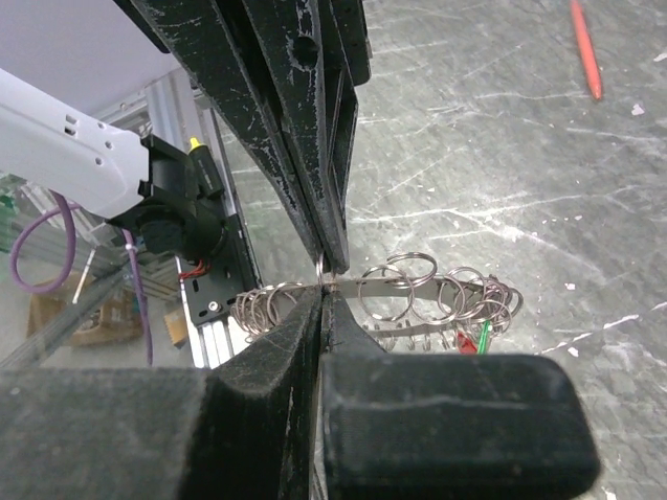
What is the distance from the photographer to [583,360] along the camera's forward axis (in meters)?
0.352

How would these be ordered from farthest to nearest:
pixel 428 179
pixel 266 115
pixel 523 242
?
pixel 428 179, pixel 523 242, pixel 266 115

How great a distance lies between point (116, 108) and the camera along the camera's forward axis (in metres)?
0.626

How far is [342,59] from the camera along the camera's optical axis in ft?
0.499

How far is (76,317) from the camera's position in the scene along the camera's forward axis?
891mm

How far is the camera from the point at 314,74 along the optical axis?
4.87 inches

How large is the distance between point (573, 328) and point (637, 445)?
98 mm

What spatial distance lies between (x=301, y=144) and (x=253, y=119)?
0.66 inches

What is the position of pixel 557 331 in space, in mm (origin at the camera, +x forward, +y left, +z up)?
(365, -202, -73)

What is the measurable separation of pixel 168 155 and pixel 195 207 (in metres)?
0.054

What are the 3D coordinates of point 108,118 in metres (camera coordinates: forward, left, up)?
(0.624, 0.342, 0.200)

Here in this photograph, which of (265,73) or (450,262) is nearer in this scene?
(265,73)

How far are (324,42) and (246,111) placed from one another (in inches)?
1.65

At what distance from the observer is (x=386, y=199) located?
45.5cm

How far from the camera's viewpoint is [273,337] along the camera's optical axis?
100 millimetres

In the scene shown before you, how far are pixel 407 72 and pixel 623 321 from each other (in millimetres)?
360

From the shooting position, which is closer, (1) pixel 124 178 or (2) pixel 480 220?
(1) pixel 124 178

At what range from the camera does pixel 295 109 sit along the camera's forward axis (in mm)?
129

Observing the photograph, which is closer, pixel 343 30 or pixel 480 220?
pixel 343 30

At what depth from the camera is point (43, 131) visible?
278mm

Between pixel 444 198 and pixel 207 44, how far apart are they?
0.357m

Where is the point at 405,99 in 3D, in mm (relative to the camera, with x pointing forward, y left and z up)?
(493, -87, 181)

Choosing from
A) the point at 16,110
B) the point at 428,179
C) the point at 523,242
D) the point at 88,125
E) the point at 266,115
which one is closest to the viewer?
the point at 266,115
